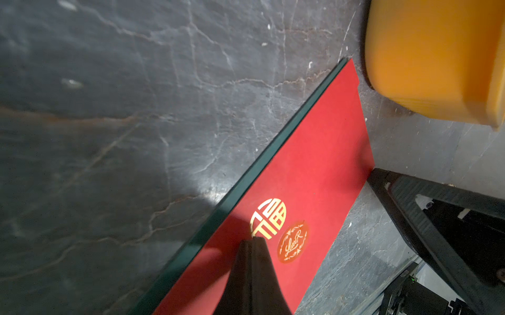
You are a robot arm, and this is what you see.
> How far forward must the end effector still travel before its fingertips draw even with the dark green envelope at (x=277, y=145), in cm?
2.6 cm
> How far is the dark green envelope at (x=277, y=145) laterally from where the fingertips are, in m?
Right: 0.014 m
